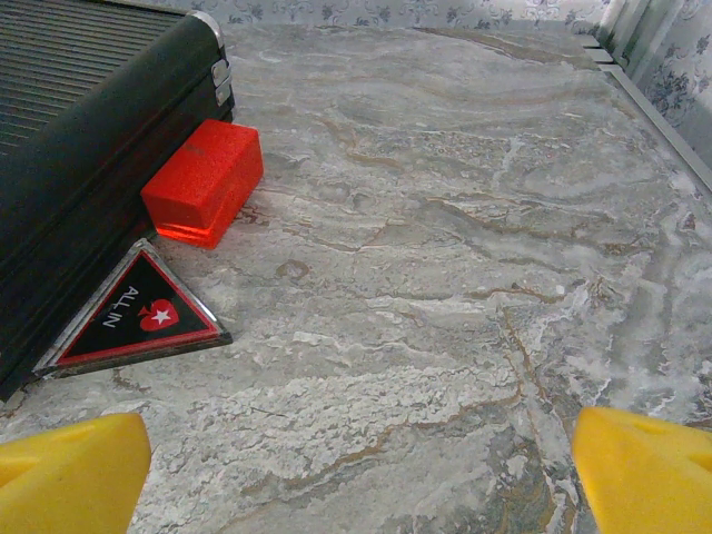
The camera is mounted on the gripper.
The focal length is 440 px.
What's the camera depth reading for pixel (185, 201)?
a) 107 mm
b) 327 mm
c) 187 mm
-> c) 187 mm
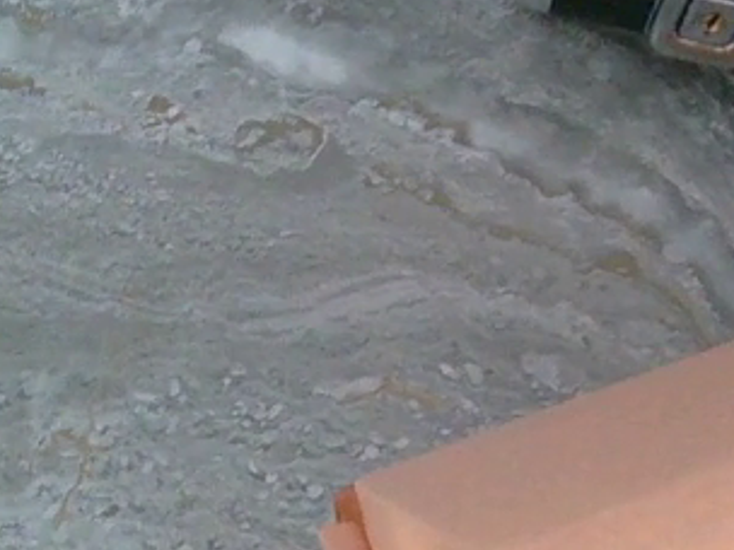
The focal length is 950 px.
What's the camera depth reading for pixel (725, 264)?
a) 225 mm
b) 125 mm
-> a) 225 mm
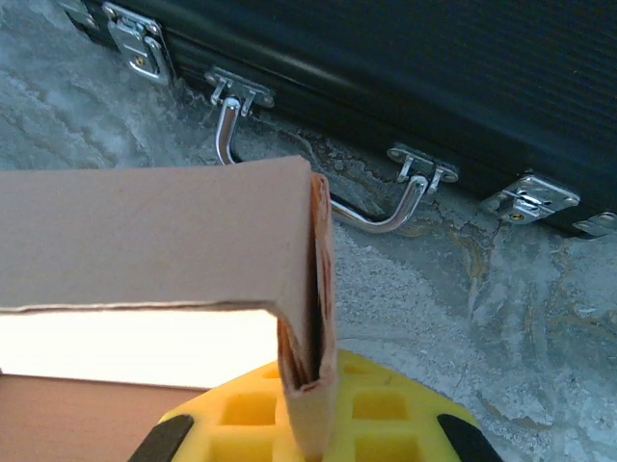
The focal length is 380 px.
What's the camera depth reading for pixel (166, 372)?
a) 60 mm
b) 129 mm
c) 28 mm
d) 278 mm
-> b) 129 mm
